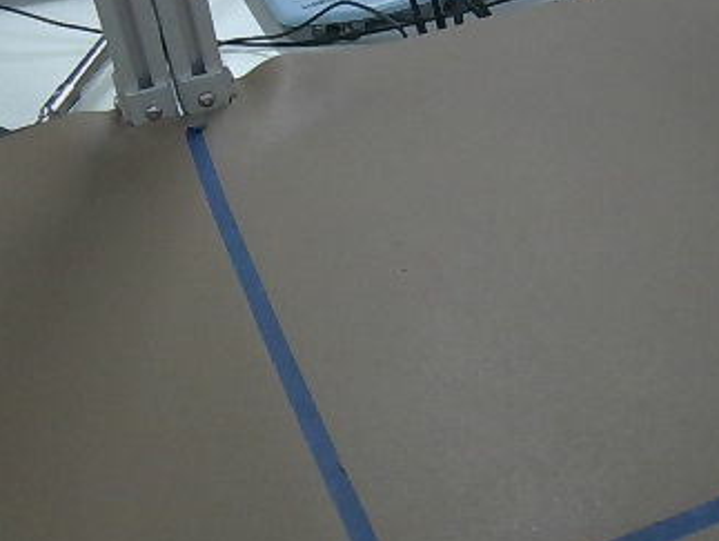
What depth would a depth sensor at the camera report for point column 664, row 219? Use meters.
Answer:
0.533 m
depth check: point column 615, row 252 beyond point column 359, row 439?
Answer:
yes
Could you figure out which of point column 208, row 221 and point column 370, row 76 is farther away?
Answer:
point column 370, row 76
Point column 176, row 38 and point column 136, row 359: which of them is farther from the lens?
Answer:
point column 176, row 38
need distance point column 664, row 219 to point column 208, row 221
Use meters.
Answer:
0.244 m
